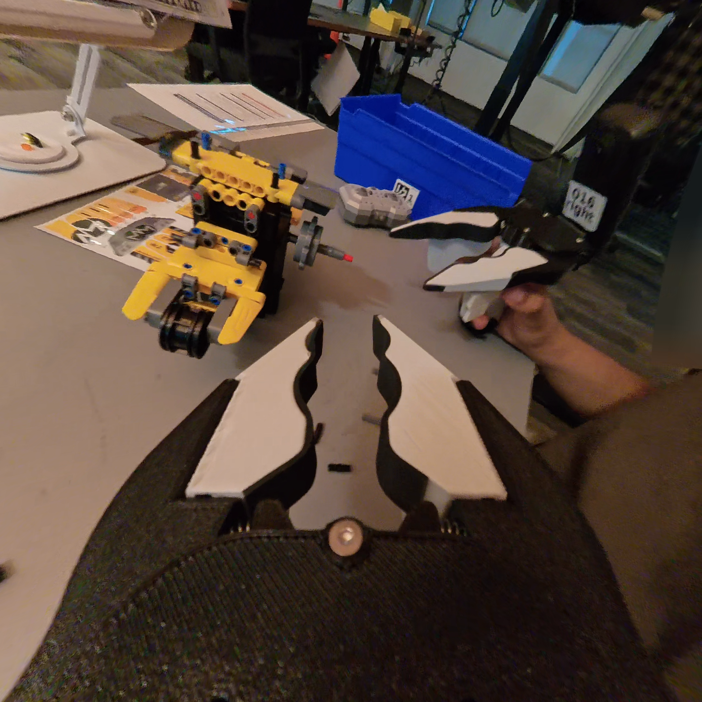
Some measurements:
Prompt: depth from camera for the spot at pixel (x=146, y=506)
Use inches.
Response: Approximately 2.4 in.

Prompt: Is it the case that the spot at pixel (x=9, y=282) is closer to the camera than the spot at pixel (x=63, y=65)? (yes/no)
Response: Yes.

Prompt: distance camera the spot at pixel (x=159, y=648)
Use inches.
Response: Approximately 1.6 in.

